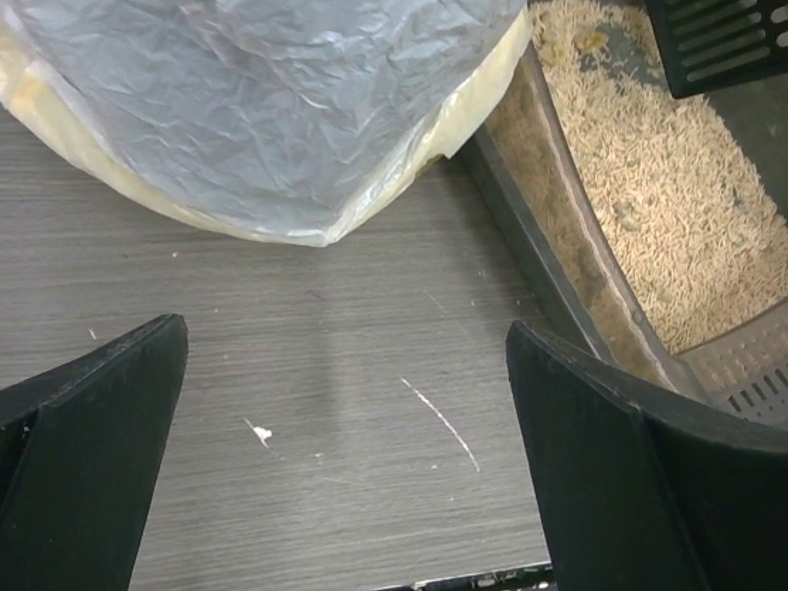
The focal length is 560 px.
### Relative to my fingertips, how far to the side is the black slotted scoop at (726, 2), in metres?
0.27 m right

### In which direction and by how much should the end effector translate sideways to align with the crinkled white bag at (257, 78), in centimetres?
3 cm left

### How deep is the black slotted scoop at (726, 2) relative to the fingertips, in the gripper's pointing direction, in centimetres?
about 32 cm

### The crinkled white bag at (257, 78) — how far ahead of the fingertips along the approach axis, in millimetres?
about 81 mm

